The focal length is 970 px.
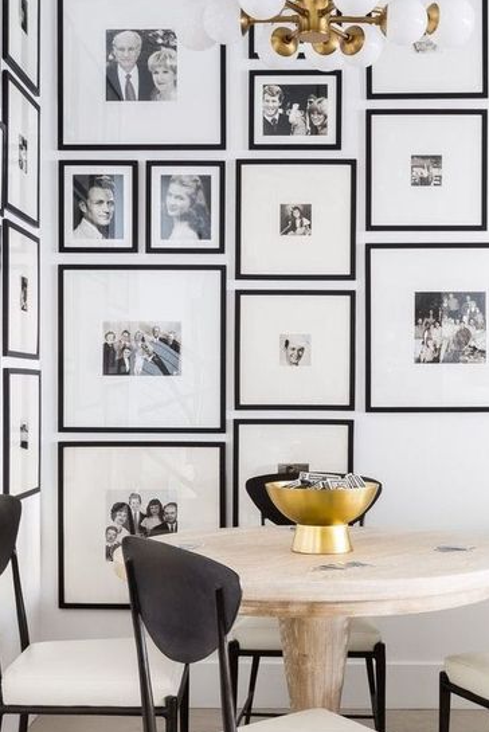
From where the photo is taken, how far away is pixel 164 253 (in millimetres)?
3712

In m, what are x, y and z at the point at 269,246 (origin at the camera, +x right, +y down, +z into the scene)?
(0.10, -0.45, 3.70)

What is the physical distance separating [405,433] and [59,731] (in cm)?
165

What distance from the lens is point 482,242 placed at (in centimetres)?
366

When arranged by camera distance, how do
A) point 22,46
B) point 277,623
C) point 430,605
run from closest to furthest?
point 430,605, point 277,623, point 22,46

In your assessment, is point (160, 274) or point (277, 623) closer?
point (277, 623)

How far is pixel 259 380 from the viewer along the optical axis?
3694 mm

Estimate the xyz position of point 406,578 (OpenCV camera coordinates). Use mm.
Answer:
(350, 459, 2065)

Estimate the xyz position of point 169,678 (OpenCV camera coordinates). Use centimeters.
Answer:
(-19, 79, 242)

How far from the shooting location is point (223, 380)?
370 centimetres

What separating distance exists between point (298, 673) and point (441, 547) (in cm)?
50

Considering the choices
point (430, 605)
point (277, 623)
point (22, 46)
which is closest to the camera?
point (430, 605)

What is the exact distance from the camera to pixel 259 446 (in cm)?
368

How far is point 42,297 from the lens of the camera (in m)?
3.72

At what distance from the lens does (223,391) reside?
12.1 ft

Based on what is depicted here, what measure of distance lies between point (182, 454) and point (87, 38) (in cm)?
162

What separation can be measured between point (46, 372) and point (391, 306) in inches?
52.6

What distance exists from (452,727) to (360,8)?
2.44 metres

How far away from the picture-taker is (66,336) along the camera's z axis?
3.72m

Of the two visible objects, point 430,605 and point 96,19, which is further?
point 96,19

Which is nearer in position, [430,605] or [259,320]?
[430,605]

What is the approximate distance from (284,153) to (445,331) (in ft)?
2.99

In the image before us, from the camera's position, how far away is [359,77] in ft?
12.2
